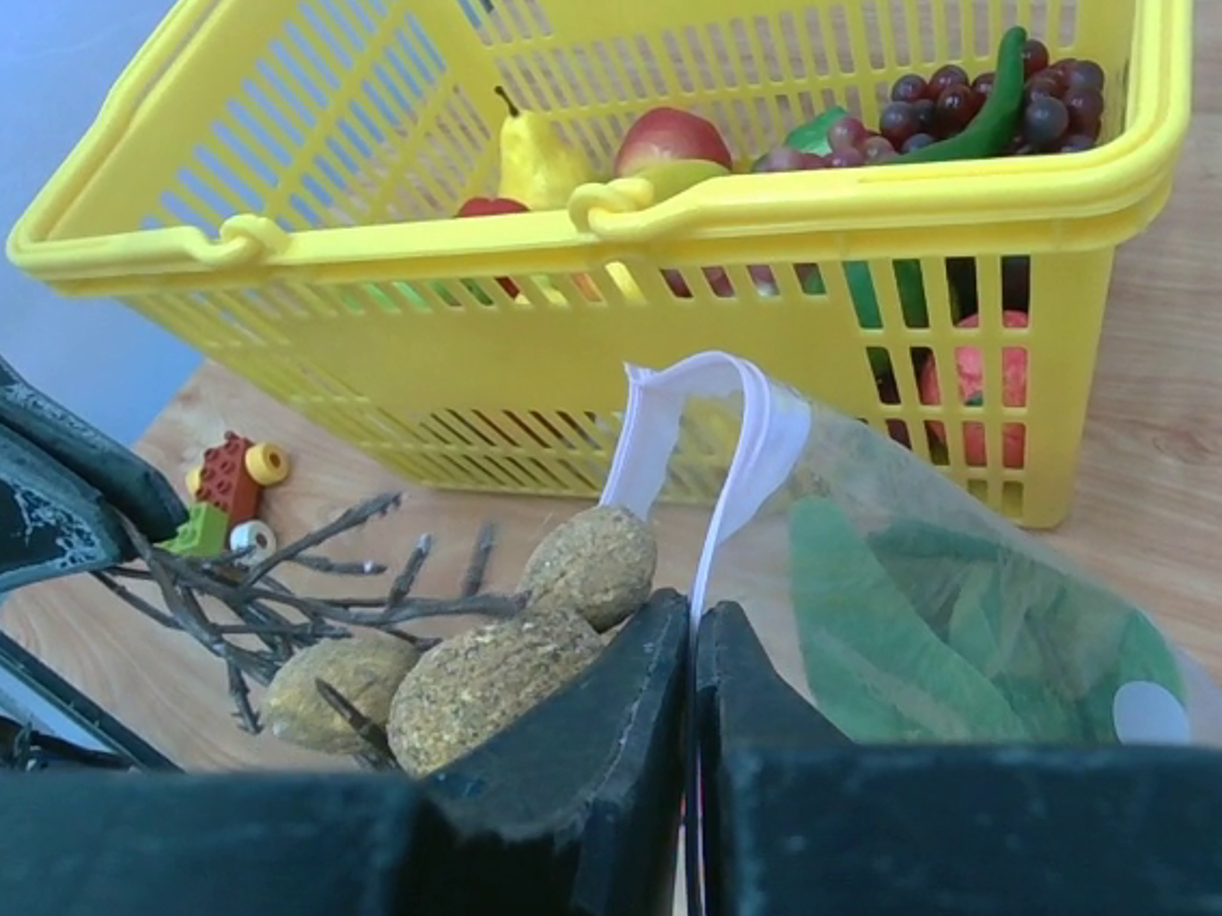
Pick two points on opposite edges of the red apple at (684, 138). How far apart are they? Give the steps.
Real size ≈ 6.0 cm
Edges: (622, 142), (721, 136)
Apparent size = √((721 - 622)² + (142 - 136)²) = 99 px
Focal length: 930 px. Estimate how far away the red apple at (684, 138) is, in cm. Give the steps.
Depth = focal length · real size / apparent size = 930 · 6.0 / 99 = 56.4 cm
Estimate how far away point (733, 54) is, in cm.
54.2
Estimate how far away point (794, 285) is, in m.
0.287
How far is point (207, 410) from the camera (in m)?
0.688
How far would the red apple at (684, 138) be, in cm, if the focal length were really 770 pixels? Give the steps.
Depth = focal length · real size / apparent size = 770 · 6.0 / 99 = 46.7 cm
